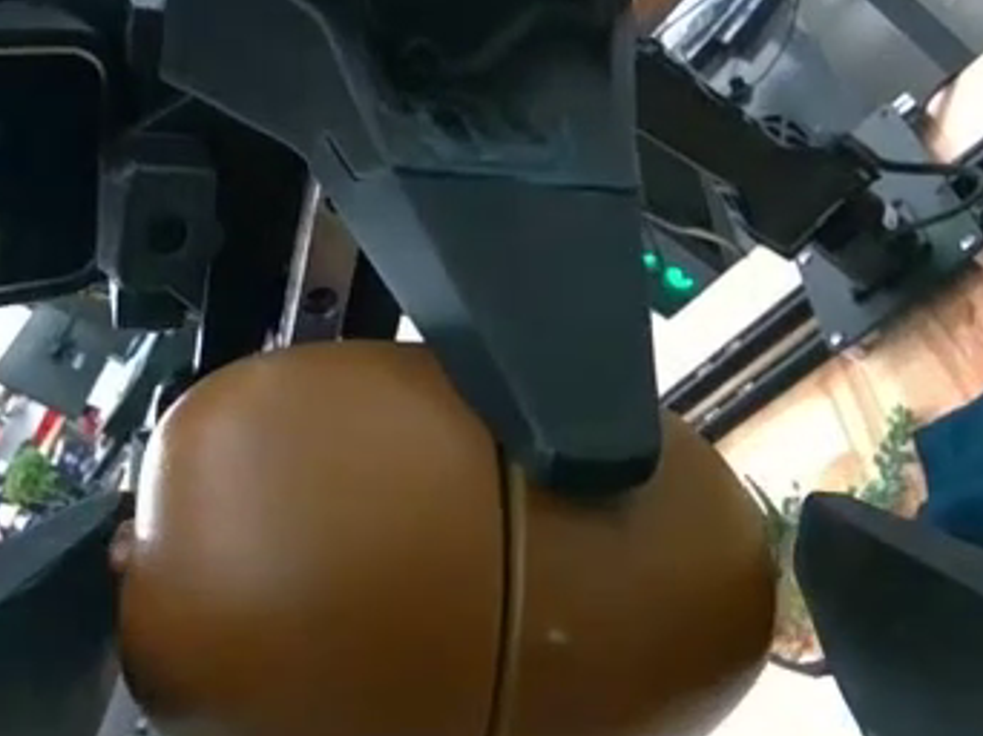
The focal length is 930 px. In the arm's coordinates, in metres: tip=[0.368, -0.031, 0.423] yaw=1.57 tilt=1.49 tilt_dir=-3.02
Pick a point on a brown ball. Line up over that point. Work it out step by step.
Brown ball: at (435, 642)
Where the gripper would land: (491, 541)
Offset right in the image ≈ 0.006 m, ignoring height (the point only appears left of the landing spot because of the viewpoint)
Offset up in the image ≈ -0.030 m
Image right, in the arm's axes = (cos(yaw), sin(yaw)) = (cos(1.57), sin(1.57)) = (0.001, 1.000)
Image up, in the arm's axes = (-sin(yaw), cos(yaw)) = (-1.000, 0.001)
Move = offset right × image right + offset up × image up = 0.006 × (0.001, 1.000) + (-0.030) × (-1.000, 0.001) = (0.030, 0.006) m
Goal = tip + move = (0.368, -0.031) + (0.030, 0.006) = (0.398, -0.025) m
Length of the move = √(0.030² + 0.006²) = 0.031 m
Already lined up (within 0.02 m)? 0.031 ≥ 0.02, so no
